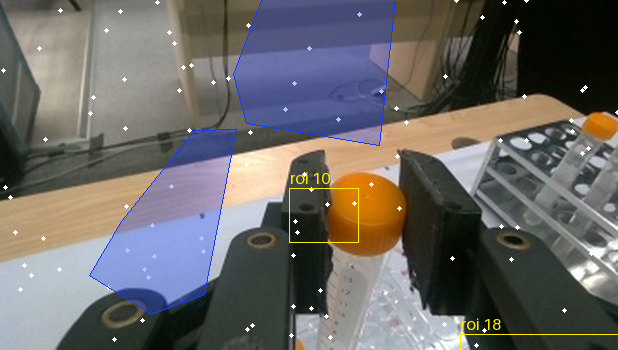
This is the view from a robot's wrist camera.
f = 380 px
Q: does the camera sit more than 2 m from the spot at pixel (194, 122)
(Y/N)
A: N.
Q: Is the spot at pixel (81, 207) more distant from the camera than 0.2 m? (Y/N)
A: Y.
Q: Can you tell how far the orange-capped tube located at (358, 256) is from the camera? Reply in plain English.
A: 0.10 m, roughly.
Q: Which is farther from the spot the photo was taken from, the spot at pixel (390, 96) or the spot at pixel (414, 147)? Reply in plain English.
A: It would be the spot at pixel (390, 96).
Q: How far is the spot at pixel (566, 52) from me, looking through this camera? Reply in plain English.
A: It's roughly 1.16 m from the lens.
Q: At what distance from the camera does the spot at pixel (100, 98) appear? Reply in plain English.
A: Roughly 1.86 m from the viewpoint.
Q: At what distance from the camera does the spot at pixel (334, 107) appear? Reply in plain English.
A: The spot at pixel (334, 107) sits about 1.87 m away.
